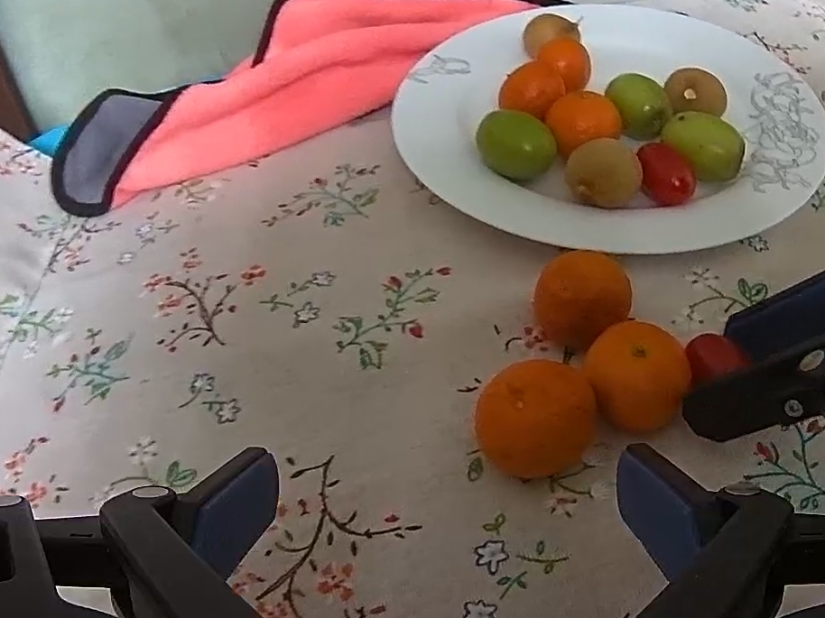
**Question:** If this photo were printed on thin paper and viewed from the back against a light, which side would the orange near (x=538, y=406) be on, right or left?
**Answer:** left

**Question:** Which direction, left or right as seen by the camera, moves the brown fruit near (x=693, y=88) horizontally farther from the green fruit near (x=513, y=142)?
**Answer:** right

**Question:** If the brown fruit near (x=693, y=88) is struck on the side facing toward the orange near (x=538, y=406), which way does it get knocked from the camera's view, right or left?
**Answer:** right

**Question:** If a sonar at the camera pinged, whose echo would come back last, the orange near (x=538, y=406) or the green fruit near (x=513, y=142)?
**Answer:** the green fruit

